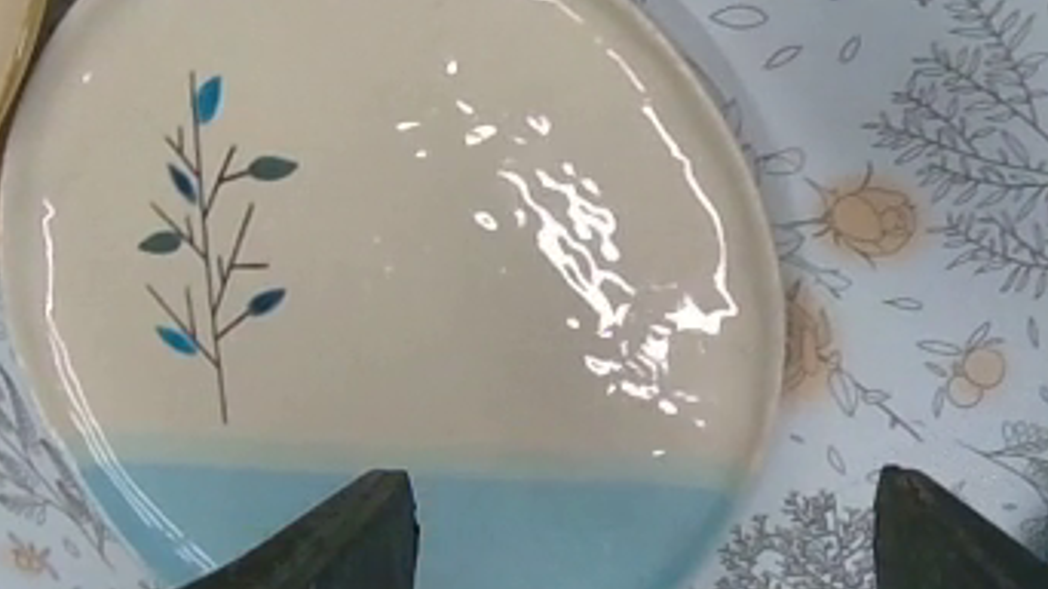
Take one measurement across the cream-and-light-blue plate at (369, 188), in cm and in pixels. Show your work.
Physical size: about 20.5 cm
Edges: (19, 114), (765, 436)
Size in the image = sqrt((765 - 19)^2 + (436 - 114)^2) = 813 px
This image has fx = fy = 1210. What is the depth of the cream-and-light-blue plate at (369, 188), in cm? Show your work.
Distance = focal length * physical size / size in the image = 1210 * 20.5 / 813 = 30.5 cm
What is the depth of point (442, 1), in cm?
28.3
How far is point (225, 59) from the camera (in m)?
0.296
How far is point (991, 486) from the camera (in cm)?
29.6
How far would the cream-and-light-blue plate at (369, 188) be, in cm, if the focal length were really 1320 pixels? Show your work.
Distance = focal length * physical size / size in the image = 1320 * 20.5 / 813 = 33.3 cm
